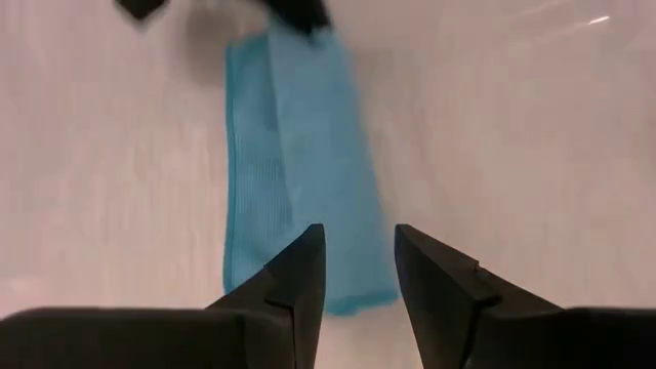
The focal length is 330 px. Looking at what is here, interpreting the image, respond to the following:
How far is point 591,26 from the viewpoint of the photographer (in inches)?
8.79

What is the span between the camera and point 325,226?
20.8 centimetres

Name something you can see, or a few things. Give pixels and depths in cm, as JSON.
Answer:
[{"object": "towel", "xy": [297, 174], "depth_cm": 21.7}]

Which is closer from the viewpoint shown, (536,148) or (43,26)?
(536,148)

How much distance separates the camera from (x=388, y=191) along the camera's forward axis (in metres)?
0.210

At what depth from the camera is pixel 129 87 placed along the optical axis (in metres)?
0.248

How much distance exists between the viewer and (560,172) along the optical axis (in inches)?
7.95

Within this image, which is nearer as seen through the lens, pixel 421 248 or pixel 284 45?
pixel 421 248

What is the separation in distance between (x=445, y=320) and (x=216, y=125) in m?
0.206

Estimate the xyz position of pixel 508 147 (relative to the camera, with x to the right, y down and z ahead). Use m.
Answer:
(0.113, -0.026, 0.209)

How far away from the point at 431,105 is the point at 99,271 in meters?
0.245

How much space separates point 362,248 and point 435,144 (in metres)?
0.082

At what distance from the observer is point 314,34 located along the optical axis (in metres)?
0.231

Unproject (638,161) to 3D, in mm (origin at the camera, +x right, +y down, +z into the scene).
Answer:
(185, -16, 198)

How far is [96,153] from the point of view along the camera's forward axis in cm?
23.7

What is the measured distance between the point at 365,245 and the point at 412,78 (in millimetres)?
118

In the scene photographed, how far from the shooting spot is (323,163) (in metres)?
0.217

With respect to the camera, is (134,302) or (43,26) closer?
(134,302)
